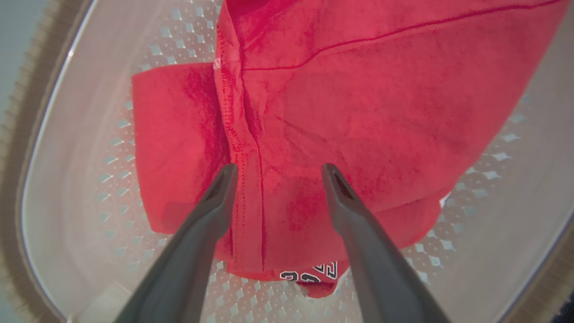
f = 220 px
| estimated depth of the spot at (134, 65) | 132 mm |
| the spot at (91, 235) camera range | 128 mm |
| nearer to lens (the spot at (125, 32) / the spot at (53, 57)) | the spot at (53, 57) |
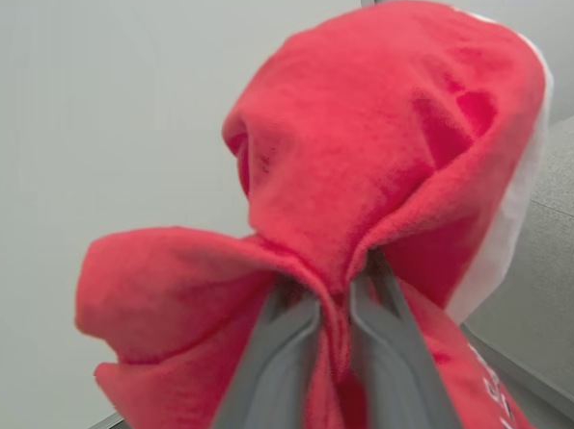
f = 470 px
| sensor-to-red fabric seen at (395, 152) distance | 94 mm |
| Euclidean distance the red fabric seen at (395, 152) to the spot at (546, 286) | 465 mm |
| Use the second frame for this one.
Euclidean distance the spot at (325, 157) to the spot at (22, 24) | 538 mm |
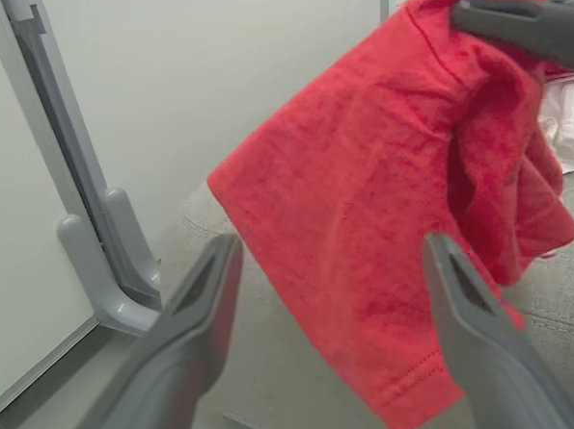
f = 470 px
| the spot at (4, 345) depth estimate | 640 mm |
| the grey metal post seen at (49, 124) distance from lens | 642 mm |
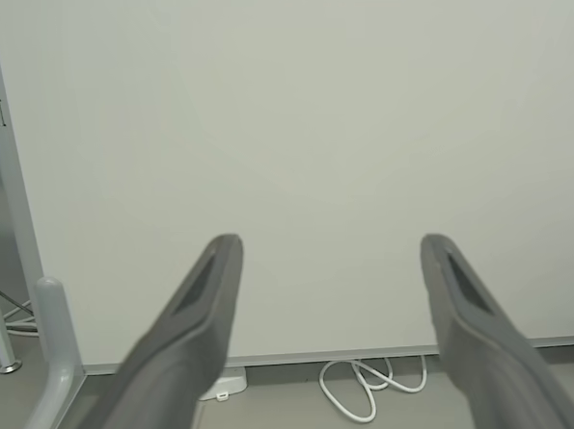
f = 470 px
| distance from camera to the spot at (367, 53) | 638 mm |
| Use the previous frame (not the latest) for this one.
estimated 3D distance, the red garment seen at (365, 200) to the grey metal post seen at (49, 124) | 588 mm |
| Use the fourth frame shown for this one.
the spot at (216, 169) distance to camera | 701 mm |
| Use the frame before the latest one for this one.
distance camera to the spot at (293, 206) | 202 mm |
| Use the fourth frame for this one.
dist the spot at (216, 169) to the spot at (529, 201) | 493 mm |
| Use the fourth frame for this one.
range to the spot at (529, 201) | 717 mm |
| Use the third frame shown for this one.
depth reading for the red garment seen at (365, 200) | 170 mm |
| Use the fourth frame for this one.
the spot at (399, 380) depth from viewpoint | 851 mm |
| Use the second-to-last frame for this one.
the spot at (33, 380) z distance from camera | 687 mm |
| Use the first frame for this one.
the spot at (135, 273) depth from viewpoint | 134 mm |
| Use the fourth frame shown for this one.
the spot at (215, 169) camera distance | 701 mm |
